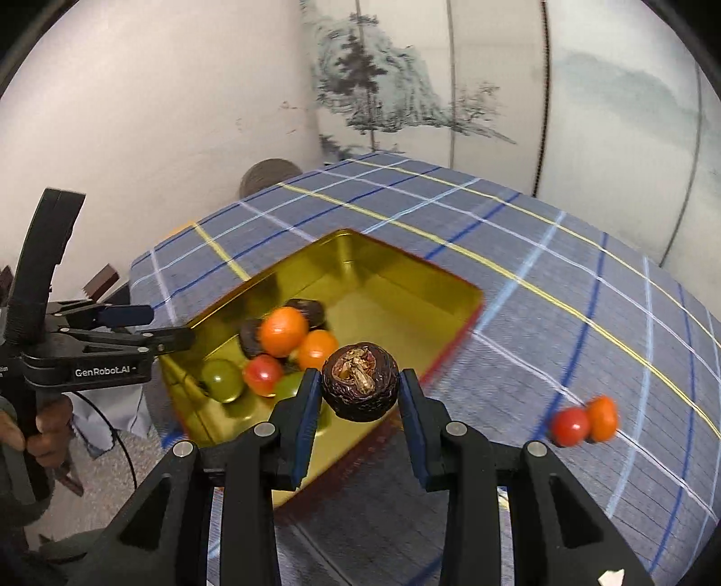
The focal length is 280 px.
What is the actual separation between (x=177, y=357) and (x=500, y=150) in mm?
1068

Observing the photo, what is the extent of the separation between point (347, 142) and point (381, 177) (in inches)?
46.11

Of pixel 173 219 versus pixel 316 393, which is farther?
pixel 173 219

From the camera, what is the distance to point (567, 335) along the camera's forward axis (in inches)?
8.83

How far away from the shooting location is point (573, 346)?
214 millimetres

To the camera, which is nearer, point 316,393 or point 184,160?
point 316,393

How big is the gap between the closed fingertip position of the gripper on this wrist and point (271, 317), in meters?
0.11

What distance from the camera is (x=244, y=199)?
548 millimetres

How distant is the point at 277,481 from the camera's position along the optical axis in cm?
6.4

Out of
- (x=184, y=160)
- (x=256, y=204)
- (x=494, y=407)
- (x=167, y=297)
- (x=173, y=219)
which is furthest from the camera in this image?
(x=173, y=219)

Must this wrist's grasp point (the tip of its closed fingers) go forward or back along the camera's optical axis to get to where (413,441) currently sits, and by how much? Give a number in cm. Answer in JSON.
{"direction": "back", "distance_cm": 4.7}

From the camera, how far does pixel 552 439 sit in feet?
0.52

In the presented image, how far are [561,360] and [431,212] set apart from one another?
30.0 centimetres

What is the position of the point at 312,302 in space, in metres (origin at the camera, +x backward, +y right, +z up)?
(-0.253, -0.042, 0.003)

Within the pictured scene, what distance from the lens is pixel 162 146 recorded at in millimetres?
1061

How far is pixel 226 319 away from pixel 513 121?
0.98 metres

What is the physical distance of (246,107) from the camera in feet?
4.13

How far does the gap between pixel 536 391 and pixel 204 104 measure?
1822 mm

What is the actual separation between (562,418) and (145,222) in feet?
6.05

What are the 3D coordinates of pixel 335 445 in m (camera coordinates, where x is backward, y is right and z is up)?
(-0.181, -0.016, -0.100)

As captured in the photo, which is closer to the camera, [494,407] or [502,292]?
[494,407]

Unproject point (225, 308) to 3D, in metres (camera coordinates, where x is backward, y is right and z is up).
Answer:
(-0.237, -0.124, -0.003)

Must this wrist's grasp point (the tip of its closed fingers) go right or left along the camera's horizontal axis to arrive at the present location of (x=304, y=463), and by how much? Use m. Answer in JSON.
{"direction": "left", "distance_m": 0.018}

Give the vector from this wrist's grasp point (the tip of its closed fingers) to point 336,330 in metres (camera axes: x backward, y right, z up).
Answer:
(-0.130, -0.021, 0.014)

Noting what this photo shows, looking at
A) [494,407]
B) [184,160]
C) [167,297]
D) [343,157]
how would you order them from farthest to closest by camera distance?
[343,157] → [184,160] → [167,297] → [494,407]

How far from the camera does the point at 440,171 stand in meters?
0.57

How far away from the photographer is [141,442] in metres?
0.75
